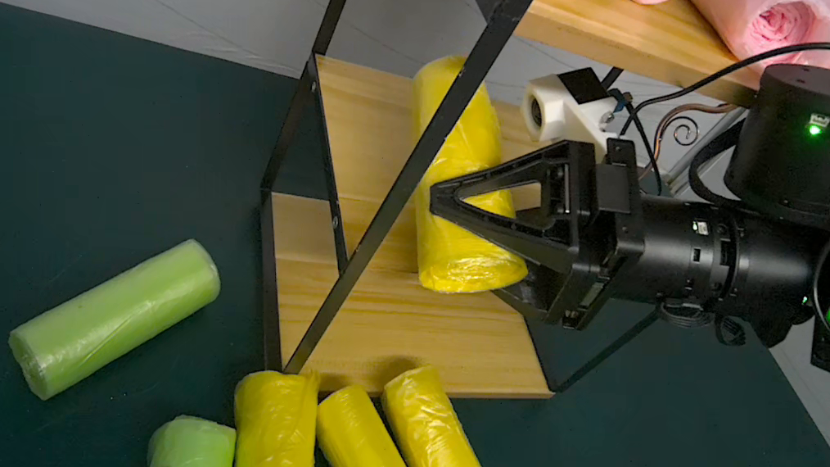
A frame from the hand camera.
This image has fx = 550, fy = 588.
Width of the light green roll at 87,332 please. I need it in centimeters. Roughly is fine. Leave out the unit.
5
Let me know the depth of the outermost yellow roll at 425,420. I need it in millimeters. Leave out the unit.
423
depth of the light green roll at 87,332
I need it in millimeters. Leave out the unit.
371
